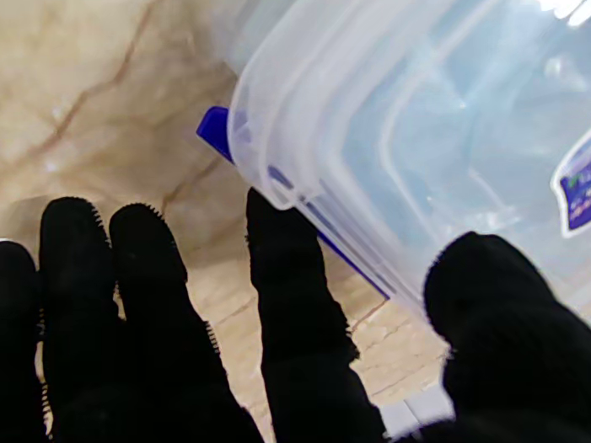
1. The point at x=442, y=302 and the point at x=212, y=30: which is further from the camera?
Out of the point at x=442, y=302 and the point at x=212, y=30, the one further from the camera is the point at x=212, y=30.
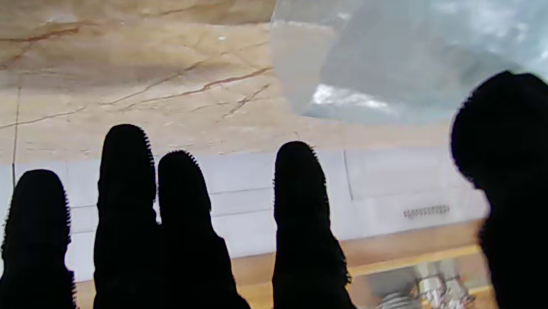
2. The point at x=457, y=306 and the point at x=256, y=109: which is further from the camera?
Out of the point at x=457, y=306 and the point at x=256, y=109, the one further from the camera is the point at x=457, y=306.
